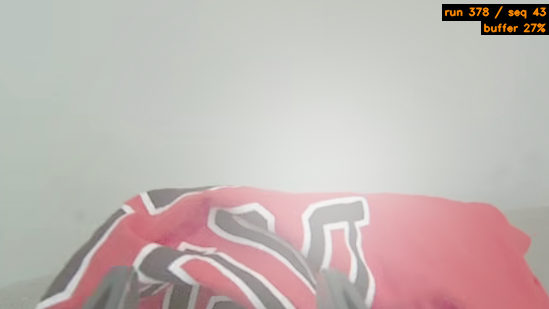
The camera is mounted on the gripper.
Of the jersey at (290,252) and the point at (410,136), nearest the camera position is the jersey at (290,252).
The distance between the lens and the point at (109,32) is 467 mm.
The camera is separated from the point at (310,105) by 603 mm.
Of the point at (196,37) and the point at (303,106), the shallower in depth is the point at (196,37).
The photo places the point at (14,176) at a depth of 467 mm.
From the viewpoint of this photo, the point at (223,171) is 581 mm away.
